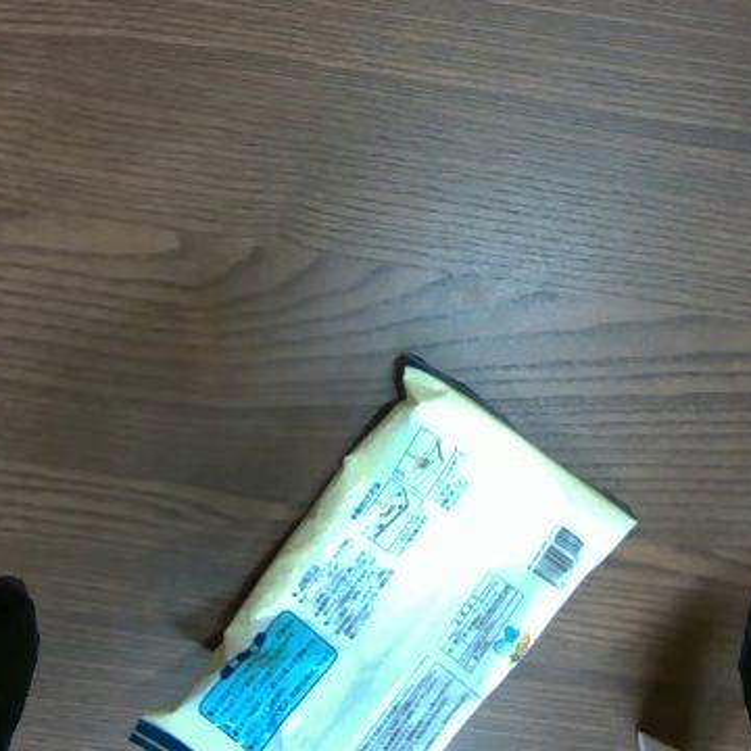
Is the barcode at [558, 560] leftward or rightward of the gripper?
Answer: right
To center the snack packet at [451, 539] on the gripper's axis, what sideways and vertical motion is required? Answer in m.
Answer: right by 0.035 meters / down by 0.136 meters
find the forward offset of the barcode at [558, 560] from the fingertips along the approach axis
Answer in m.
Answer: 0.171 meters
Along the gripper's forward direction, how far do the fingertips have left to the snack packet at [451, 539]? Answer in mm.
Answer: 182 millimeters
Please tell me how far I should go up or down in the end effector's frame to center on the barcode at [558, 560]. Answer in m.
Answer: down by 0.139 meters
